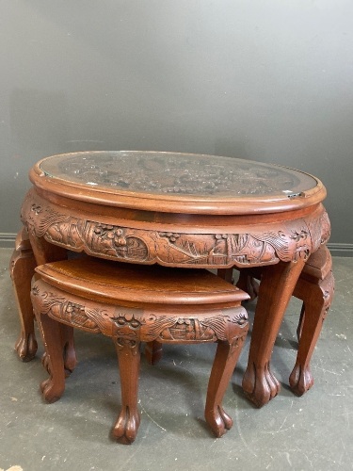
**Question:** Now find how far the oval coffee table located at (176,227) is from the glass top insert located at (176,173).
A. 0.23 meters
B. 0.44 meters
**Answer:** B. 0.44 meters

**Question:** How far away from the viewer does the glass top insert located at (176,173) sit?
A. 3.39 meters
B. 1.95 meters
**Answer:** B. 1.95 meters

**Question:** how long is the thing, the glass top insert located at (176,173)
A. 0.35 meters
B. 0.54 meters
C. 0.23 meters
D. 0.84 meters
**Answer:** D. 0.84 meters

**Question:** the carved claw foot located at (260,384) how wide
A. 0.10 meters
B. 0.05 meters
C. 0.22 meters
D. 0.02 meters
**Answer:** A. 0.10 meters

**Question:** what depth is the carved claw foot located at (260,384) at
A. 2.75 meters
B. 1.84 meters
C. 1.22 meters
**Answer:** B. 1.84 meters

